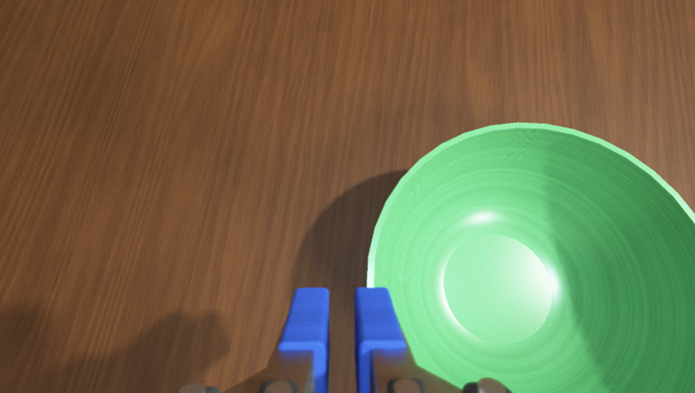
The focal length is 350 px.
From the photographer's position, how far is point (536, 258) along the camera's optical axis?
0.219 metres

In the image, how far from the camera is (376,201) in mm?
236

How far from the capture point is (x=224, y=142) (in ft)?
0.828

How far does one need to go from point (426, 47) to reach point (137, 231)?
248mm

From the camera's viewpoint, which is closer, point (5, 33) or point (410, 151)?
point (410, 151)

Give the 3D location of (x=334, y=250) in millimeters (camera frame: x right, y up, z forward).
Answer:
(-8, -35, 228)

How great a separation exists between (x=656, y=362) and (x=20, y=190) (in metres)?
0.399

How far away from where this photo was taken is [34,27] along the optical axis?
0.940 ft

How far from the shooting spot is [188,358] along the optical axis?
21.3cm

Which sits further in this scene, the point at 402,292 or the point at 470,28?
the point at 470,28

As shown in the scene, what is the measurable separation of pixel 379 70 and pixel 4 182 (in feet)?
0.928

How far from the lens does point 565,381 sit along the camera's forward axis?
0.616 ft

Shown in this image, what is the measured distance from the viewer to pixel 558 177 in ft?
0.664

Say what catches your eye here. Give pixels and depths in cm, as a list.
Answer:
- bowl (541, 264): 21.8 cm

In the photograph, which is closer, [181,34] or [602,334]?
[602,334]

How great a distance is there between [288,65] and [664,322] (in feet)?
0.912

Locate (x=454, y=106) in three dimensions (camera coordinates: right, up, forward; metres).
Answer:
(0.078, 0.065, 0.255)

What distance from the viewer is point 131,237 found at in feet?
0.771
